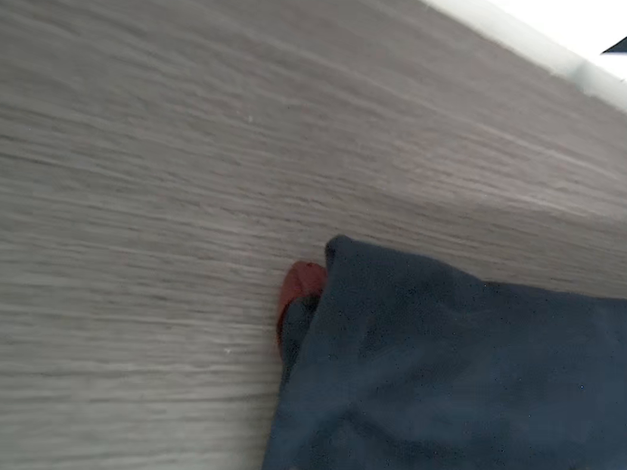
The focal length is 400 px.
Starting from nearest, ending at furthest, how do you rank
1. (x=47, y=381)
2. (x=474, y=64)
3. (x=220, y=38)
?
(x=47, y=381), (x=220, y=38), (x=474, y=64)

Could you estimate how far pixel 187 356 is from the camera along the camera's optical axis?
14.3 cm

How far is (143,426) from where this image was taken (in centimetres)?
13.8

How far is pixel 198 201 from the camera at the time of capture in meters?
0.151

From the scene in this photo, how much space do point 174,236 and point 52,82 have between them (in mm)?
53

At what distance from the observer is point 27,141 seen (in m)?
0.144

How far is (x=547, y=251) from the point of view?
185 mm

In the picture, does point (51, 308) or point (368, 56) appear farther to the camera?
point (368, 56)

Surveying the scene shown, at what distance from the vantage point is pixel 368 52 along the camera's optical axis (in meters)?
0.176

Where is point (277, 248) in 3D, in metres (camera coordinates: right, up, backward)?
(-0.011, -0.005, -0.154)

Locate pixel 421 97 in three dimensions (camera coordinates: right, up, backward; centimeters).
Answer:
(4.9, 5.8, -17.9)

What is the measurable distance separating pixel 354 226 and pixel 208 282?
0.056 m

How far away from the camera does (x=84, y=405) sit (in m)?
0.135

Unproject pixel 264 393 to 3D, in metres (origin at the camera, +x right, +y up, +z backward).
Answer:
(-0.016, -0.052, -0.146)

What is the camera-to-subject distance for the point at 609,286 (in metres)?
0.193

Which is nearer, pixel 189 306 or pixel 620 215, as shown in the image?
pixel 189 306

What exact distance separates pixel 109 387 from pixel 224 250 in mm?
51

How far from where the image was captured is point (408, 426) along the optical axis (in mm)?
130

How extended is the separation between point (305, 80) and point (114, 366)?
0.373 feet

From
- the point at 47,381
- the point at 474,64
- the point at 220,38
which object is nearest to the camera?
the point at 47,381

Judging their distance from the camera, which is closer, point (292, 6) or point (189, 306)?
point (189, 306)

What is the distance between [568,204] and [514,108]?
0.186 feet

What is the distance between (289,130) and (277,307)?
0.204ft
